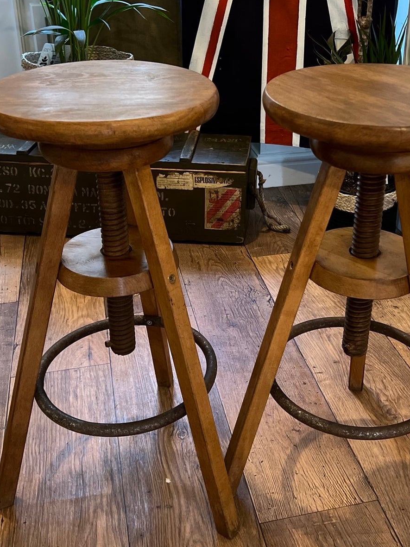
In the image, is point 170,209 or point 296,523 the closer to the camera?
point 296,523

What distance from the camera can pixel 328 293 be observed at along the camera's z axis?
1.99 metres

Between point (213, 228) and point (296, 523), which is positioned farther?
point (213, 228)

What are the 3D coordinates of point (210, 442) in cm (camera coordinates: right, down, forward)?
(1, 30, 120)

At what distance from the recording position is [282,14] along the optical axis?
7.22 feet

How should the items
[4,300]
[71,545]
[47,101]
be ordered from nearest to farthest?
[47,101] → [71,545] → [4,300]

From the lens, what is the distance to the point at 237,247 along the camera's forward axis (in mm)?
2247

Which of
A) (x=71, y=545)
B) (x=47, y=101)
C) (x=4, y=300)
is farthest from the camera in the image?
(x=4, y=300)

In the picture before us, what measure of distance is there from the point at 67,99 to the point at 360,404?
997mm

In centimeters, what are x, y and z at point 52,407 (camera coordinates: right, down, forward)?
(-28, 25, 126)

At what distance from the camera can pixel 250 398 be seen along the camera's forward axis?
121cm

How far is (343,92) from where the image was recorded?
40.2 inches

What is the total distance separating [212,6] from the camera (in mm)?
2205

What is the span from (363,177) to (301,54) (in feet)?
4.11

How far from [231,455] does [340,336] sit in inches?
25.5

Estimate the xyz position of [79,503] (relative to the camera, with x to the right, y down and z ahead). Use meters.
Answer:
(-0.25, 0.46, 1.36)

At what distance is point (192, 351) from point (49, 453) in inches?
20.7

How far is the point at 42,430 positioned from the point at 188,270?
2.44ft

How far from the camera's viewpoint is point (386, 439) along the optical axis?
1.38 meters

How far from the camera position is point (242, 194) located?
2.13 m

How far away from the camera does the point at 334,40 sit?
85.8 inches

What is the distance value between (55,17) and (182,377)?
1468 millimetres

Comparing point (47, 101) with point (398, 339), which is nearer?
point (47, 101)
